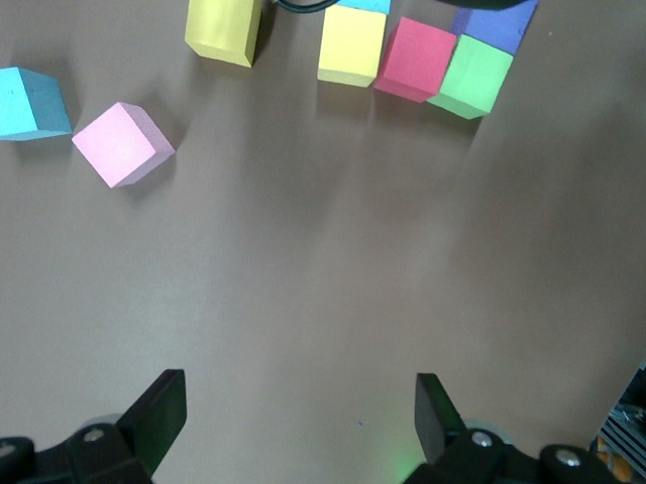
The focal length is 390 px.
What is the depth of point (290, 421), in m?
0.55
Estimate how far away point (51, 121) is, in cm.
41.0
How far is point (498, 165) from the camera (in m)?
0.48
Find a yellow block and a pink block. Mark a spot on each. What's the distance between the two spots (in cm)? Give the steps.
Yellow block: at (220, 25), depth ≈ 37.5 cm
Pink block: at (122, 143), depth ≈ 39.4 cm
Difference across the image ≈ 15.1 cm
Depth difference = 39.4 − 37.5 = 1.9 cm
Distance = √(difference across the image² + depth difference²) = √(15.1² + 1.9²) = 15.2 cm
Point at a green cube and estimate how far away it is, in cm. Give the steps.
Location: (478, 68)
Edge pixels: (448, 69), (498, 91)
Span in pixels = √((498 − 448)² + (91 − 69)²) = 55 px
Physical span ≈ 5.8 cm
Distance = focal length × physical span / span in pixels = 390 × 5.8 / 55 = 41.1 cm
